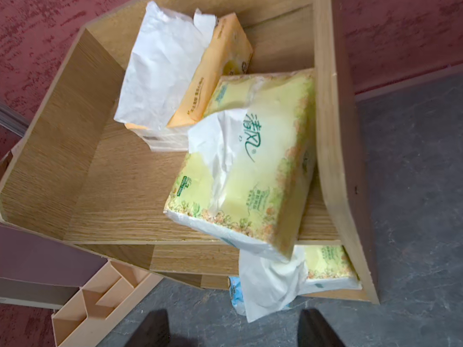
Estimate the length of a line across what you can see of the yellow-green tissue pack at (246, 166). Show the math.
Physical span ≈ 12.0 cm
Edge pixels: (225, 241), (274, 74)
Apparent span = sqrt((274 - 225)^2 + (241 - 74)^2) = 174 px
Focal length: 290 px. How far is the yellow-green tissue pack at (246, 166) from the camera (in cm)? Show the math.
Distance = focal length * physical span / apparent span = 290 * 12.0 / 174 = 20.0 cm
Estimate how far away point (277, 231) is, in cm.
17.3
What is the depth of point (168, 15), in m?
0.279
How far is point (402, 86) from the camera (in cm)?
57.6
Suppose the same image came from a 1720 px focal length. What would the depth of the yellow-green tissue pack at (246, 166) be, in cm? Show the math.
Distance = focal length * physical span / apparent span = 1720 * 12.0 / 174 = 118.6 cm
